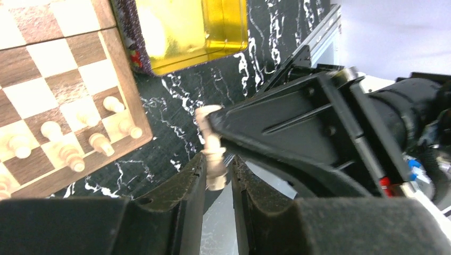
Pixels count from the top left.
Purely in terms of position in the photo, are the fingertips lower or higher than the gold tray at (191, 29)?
lower
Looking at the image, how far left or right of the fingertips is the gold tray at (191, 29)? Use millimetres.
left: 41 millimetres
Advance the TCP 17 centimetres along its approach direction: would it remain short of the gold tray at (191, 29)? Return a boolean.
true
